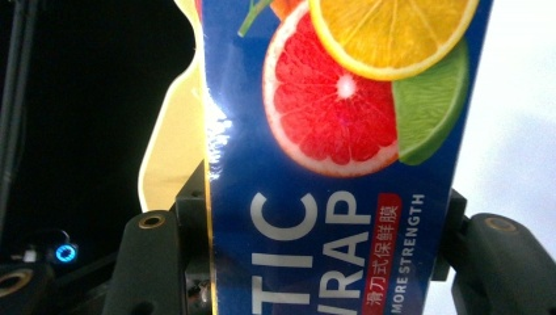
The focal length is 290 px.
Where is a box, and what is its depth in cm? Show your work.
Position in the image: (335, 138)
Edges: (207, 157), (456, 157)
Apparent size = 456 − 207 = 249 px
True size ≈ 5.7 cm
Distance = focal length × true size / apparent size = 290 × 5.7 / 249 = 6.6 cm
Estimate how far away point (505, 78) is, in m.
0.217
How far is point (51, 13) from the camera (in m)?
0.736
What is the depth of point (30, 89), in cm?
78.7
